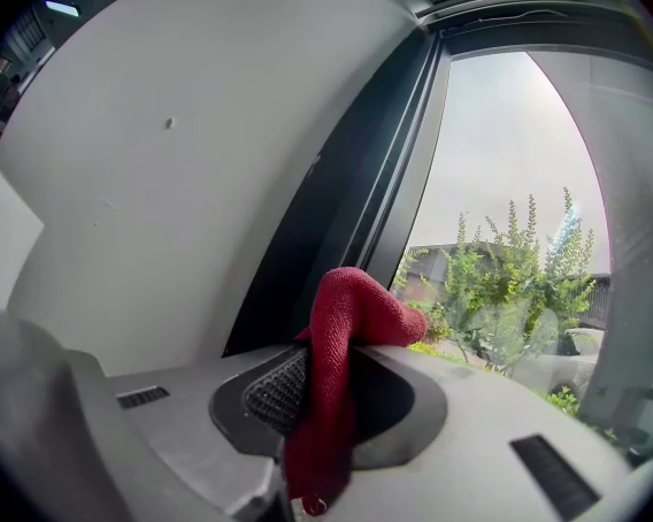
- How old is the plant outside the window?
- Can't tell from the photo
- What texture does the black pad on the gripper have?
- Bumpy, with raised ridges
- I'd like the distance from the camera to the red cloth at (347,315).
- Approximately 3.7 inches
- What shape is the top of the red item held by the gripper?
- Bent over, like a hook
